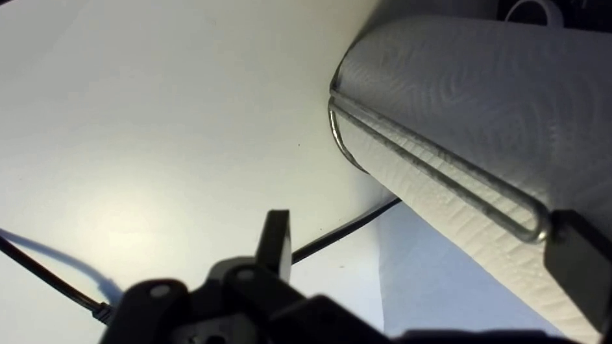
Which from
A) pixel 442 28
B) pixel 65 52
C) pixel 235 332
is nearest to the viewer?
pixel 235 332

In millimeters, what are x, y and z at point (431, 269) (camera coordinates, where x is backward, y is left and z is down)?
(-427, -115, 89)

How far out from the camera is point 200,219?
36.6 cm

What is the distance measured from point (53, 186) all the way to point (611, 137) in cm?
32.5

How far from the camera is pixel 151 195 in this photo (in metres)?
0.350

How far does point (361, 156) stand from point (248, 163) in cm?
8.9

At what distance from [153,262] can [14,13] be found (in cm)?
18.9

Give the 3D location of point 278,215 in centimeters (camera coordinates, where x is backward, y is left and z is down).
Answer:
(-14.8, 0.9, 1.3)

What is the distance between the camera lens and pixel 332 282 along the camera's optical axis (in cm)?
41.9

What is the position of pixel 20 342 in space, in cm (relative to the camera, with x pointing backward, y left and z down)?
(-36.4, 21.0, 12.6)

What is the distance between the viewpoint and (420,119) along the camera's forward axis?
0.768 ft

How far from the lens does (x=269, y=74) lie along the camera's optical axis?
1.120ft

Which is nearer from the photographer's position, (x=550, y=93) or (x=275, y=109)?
(x=550, y=93)

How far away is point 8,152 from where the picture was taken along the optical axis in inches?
12.47

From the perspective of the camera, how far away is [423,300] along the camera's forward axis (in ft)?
1.419

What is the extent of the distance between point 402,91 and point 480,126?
0.072 meters

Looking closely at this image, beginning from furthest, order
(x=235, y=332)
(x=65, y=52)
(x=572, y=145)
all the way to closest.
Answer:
(x=65, y=52) → (x=572, y=145) → (x=235, y=332)

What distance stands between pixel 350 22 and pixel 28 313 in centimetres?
31.5

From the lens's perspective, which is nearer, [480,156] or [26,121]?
[480,156]

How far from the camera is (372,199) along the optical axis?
397 mm

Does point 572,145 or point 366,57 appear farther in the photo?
point 366,57

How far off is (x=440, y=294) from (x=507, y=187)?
0.285m

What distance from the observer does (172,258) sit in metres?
0.371
